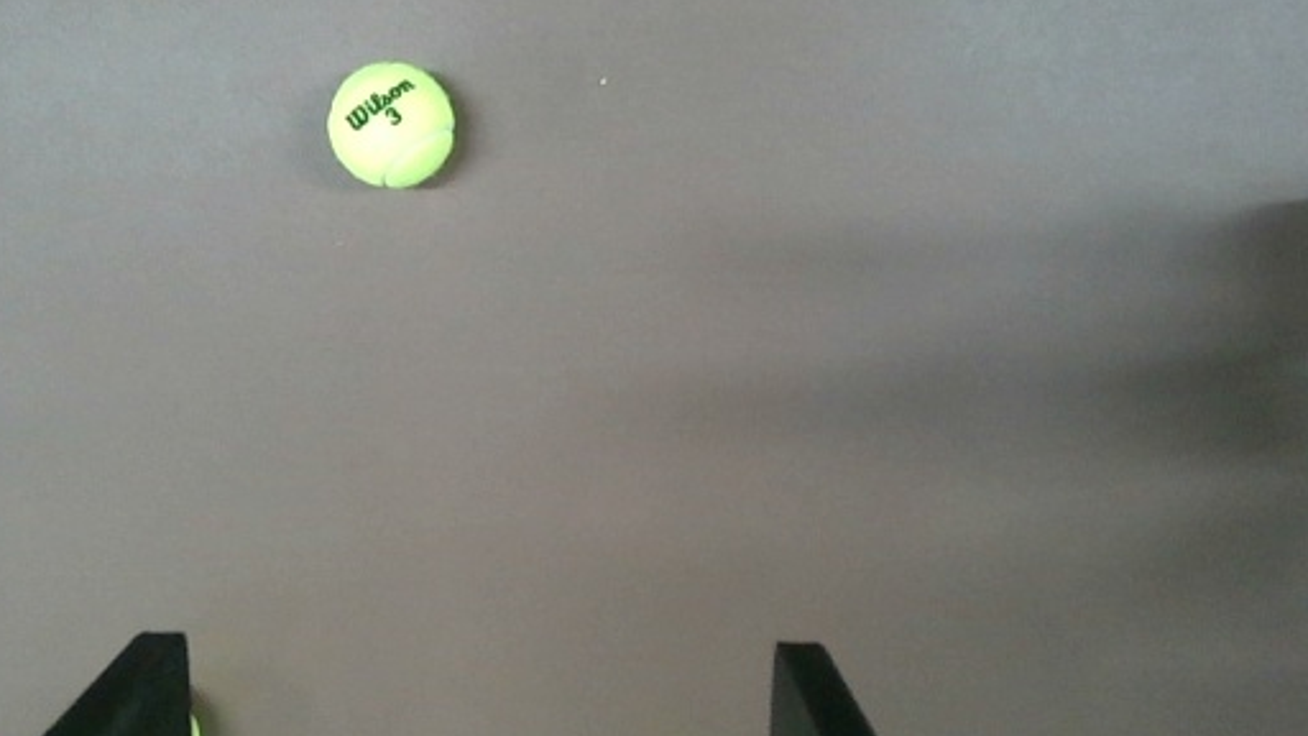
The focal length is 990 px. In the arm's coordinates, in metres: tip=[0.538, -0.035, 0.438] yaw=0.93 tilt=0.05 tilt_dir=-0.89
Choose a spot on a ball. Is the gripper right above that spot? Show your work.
Ball: at (392, 121)
Spot straight below the gripper: (537, 324)
Offset right in the image ≈ -0.072 m
Offset up in the image ≈ 0.118 m
Image right, in the arm's axes = (cos(yaw), sin(yaw)) = (cos(0.93), sin(0.93)) = (0.598, 0.802)
Image up, in the arm's axes = (-sin(yaw), cos(yaw)) = (-0.802, 0.598)
Move = offset right · image right + offset up · image up = -0.072 · (0.598, 0.802) + 0.118 · (-0.802, 0.598) = (-0.138, 0.013) m
New position = tip + move = (0.538, -0.035) + (-0.138, 0.013) = (0.400, -0.022) m
Distance to move = √((-0.138)² + 0.013²) = 0.139 m
Lined up (within 0.02 m)? 0.139 ≥ 0.02, so no
